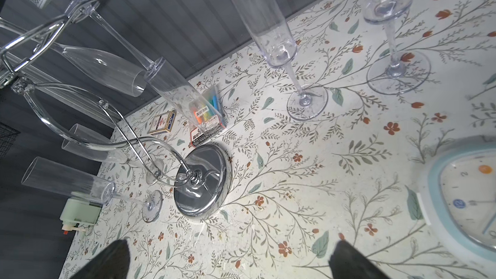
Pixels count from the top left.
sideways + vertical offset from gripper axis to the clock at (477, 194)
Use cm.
right 21.8cm, down 3.9cm
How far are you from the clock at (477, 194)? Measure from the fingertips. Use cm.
23.5cm
